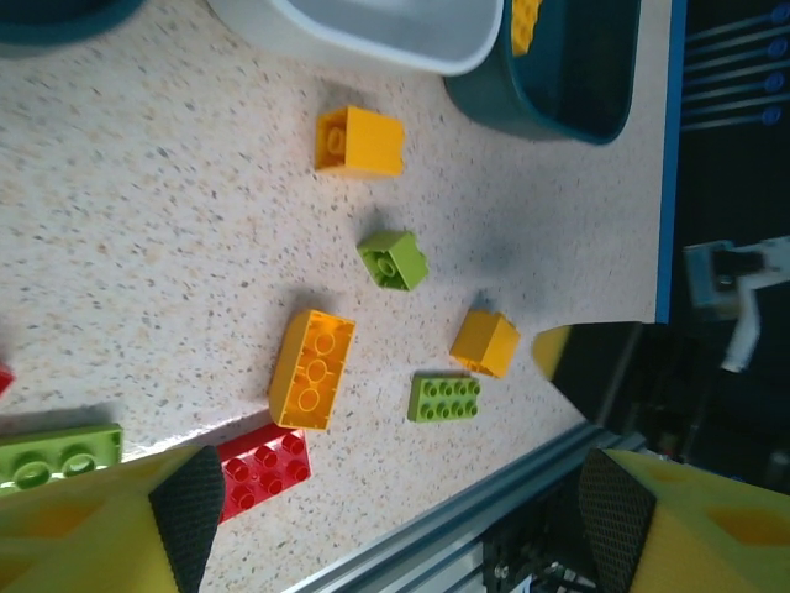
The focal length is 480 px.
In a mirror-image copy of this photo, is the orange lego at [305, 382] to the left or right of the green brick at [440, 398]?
Right.
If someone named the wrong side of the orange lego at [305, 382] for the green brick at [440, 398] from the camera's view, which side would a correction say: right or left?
Right.
